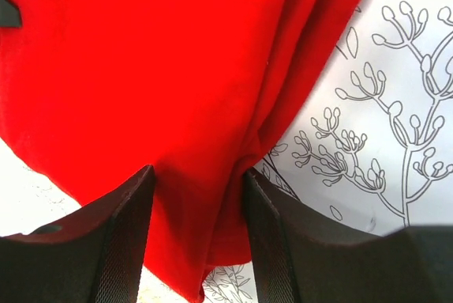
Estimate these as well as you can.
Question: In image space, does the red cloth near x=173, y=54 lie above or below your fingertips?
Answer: Above

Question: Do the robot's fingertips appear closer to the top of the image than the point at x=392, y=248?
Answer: Yes

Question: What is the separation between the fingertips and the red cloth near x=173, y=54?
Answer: About 2.2 in

